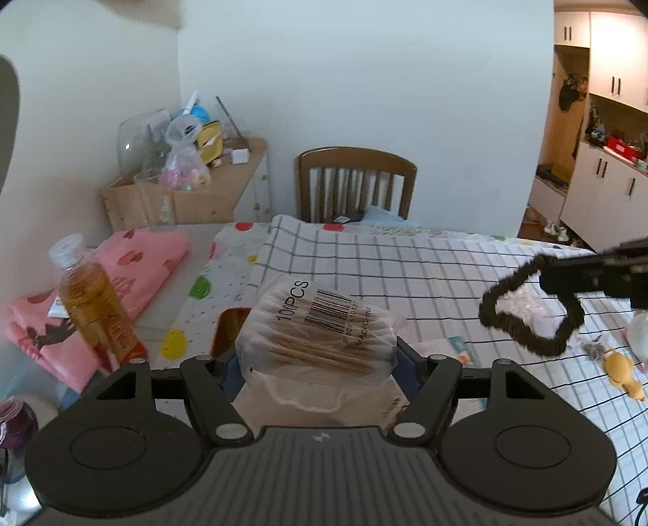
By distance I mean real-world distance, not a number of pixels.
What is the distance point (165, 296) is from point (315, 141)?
0.913m

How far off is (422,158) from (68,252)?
1.249m

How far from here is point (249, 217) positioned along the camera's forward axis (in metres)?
0.843

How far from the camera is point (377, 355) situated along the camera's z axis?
0.430 feet

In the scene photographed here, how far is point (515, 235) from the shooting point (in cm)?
138.3

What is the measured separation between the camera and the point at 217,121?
879 millimetres

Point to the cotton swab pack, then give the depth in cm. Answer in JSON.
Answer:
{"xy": [320, 328], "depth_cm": 13.5}

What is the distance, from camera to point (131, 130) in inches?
22.19

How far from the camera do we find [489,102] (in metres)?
1.002

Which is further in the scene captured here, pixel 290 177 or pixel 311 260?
pixel 290 177

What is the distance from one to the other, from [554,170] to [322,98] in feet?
8.704

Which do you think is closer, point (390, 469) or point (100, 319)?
point (390, 469)

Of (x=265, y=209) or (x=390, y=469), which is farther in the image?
(x=265, y=209)

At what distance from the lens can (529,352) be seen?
0.356 m

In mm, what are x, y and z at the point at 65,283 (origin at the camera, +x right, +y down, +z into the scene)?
(-264, 14, 231)

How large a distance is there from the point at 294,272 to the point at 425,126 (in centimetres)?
95.7

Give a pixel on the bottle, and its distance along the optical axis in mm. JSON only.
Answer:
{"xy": [95, 308], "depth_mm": 252}

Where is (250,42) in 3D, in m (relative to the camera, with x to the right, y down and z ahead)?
(-0.262, -0.853, 0.883)

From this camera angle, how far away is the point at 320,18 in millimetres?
834
